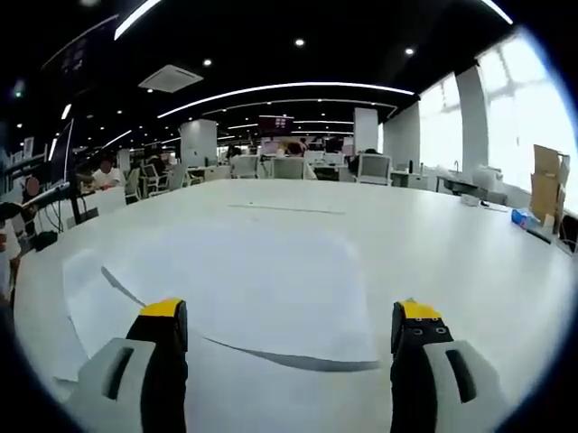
Pixel 291,174 or pixel 373,300: which one is farther away from the camera? pixel 291,174
What is the Euclidean distance between pixel 163,165 and pixel 373,300 (m)? ~4.862 meters
Tell me the distance between pixel 291,174 and pixel 157,220. Report lengths in m. ~2.163 meters
